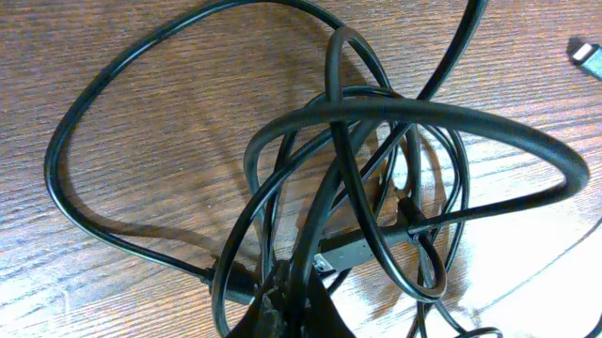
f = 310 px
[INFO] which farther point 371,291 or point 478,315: Point 478,315
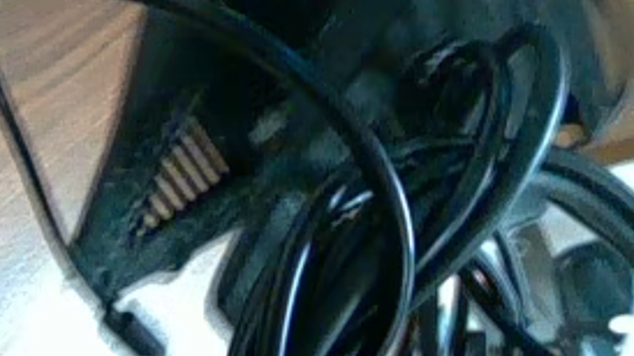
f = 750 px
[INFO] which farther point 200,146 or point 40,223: Point 40,223
